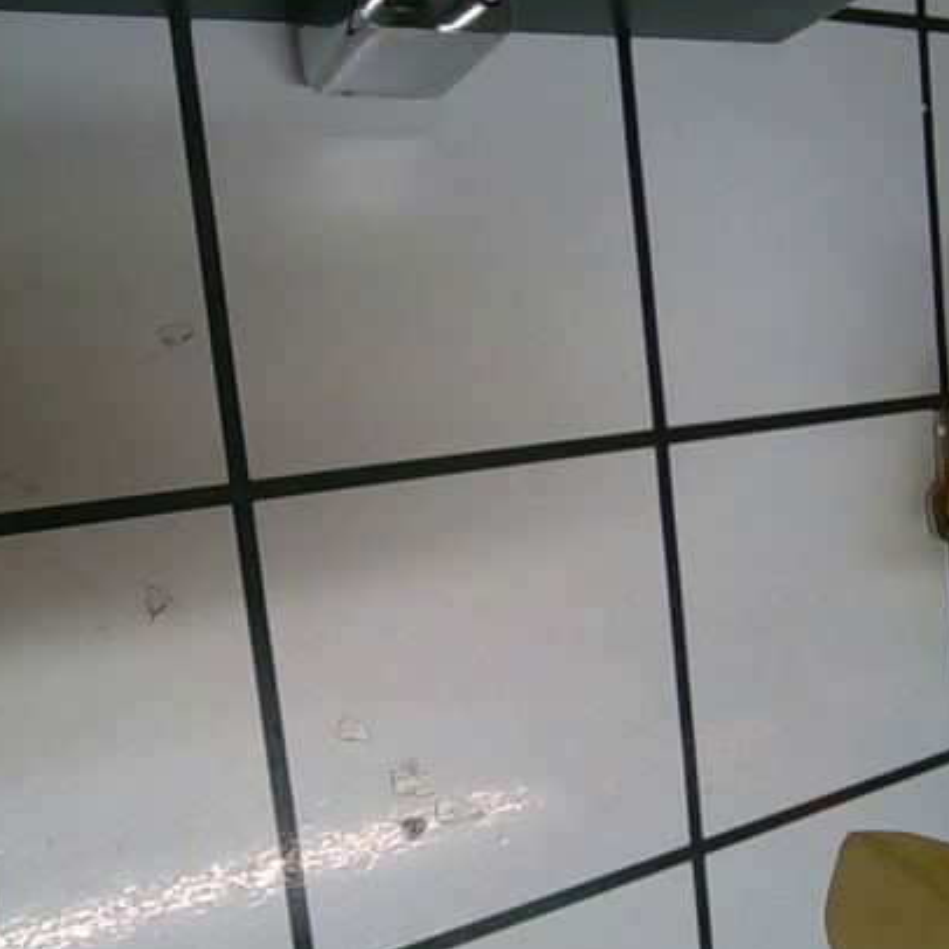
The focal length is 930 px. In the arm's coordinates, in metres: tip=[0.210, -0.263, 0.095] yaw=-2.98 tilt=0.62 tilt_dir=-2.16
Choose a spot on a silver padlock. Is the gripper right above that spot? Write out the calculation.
Silver padlock: at (389, 31)
Spot straight below the gripper: (197, 711)
Offset right in the picture ≈ 0.023 m
Offset up in the picture ≈ 0.116 m
Picture right, in the arm's axes = (cos(yaw), sin(yaw)) = (cos(-2.98), sin(-2.98)) = (-0.987, -0.161)
Picture up, in the arm's axes = (-sin(yaw), cos(yaw)) = (0.161, -0.987)
Move = offset right × picture right + offset up × picture up = 0.023 × (-0.987, -0.161) + 0.116 × (0.161, -0.987) = (-0.004, -0.118) m
Goal = tip + move = (0.210, -0.263) + (-0.004, -0.118) = (0.206, -0.381) m
Distance to move = √((-0.004)² + (-0.118)²) = 0.118 m
Lined up (within 0.02 m)? 0.118 ≥ 0.02, so no
